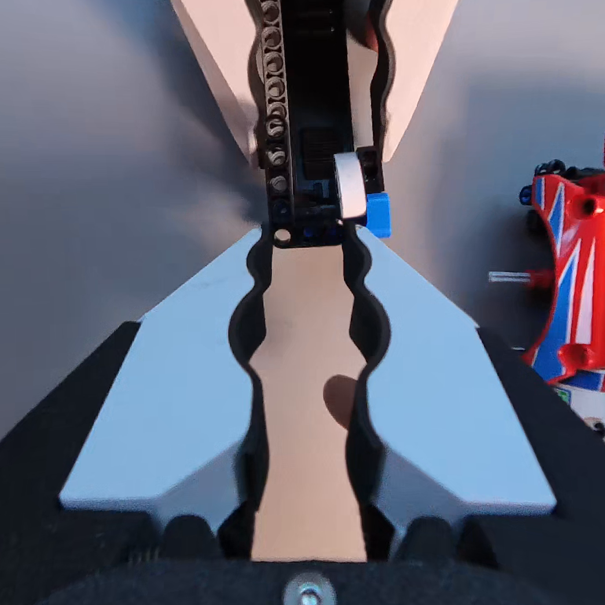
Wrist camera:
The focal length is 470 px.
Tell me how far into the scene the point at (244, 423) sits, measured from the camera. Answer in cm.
~7.5 cm
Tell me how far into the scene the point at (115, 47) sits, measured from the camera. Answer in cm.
~15.9 cm
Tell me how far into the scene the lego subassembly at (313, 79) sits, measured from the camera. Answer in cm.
~16.1 cm
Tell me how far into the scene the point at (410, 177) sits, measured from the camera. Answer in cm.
~18.1 cm
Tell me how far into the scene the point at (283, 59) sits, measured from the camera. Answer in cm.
~14.8 cm
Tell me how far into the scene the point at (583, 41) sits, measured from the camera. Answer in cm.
~18.7 cm
